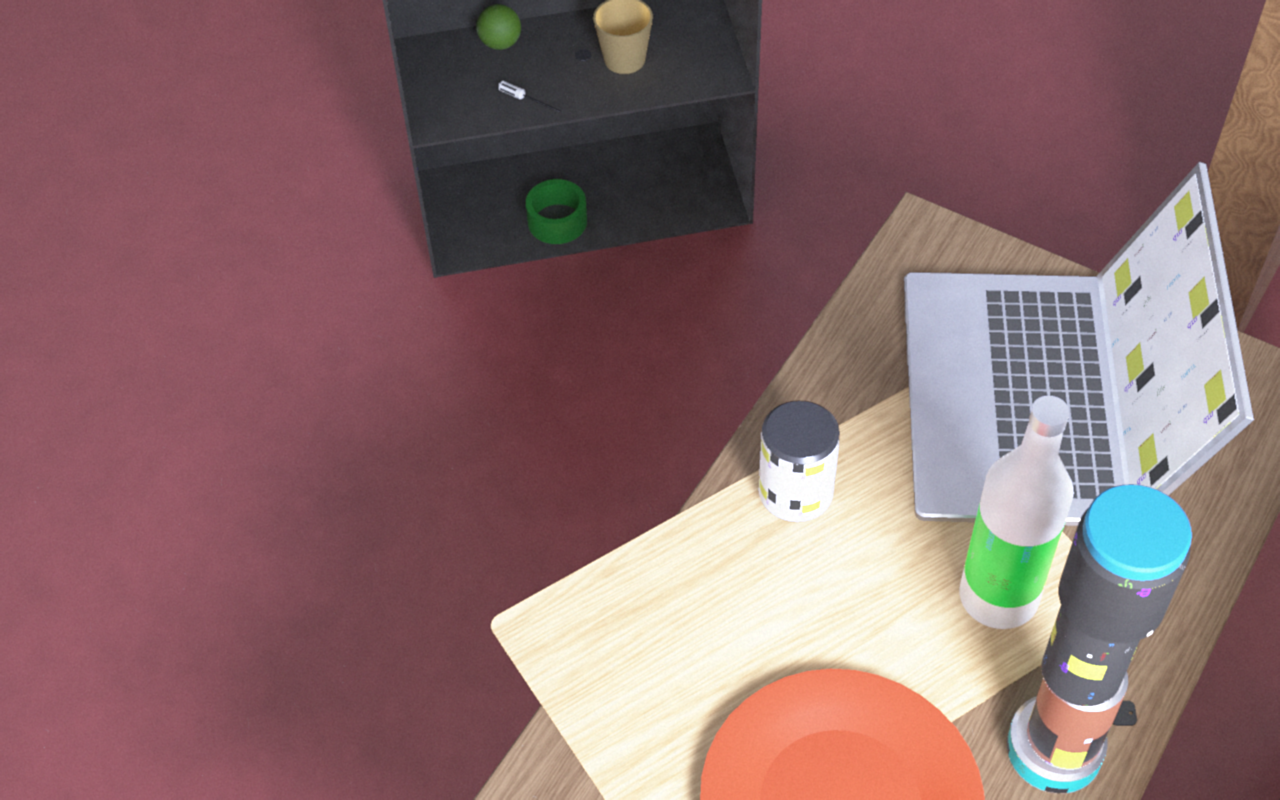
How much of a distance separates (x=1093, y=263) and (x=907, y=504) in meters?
1.166

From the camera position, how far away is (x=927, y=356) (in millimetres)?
1851

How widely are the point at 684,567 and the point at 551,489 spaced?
858 millimetres

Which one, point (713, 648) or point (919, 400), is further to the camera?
point (919, 400)

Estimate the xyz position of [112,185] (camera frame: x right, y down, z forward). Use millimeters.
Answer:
(-875, -356, 2937)

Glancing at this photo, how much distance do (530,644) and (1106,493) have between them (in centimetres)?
60.4

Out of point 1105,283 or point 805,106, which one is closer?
point 1105,283

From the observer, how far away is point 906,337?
1879 millimetres

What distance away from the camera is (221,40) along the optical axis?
123.55 inches

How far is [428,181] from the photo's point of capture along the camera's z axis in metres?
2.918

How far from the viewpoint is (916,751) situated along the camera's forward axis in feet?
5.227

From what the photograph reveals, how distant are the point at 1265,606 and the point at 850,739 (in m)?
1.051

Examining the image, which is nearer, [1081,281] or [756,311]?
[1081,281]

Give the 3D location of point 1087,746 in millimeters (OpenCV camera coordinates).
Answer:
(382, 296, 1513)

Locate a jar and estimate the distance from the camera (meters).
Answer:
(1125,563), 1.269 meters

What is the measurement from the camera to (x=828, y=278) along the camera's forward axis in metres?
2.782

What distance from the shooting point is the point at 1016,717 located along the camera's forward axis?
5.203ft

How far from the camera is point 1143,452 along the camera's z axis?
173.1cm

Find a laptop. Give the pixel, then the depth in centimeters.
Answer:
[1086,350], 184.9 centimeters
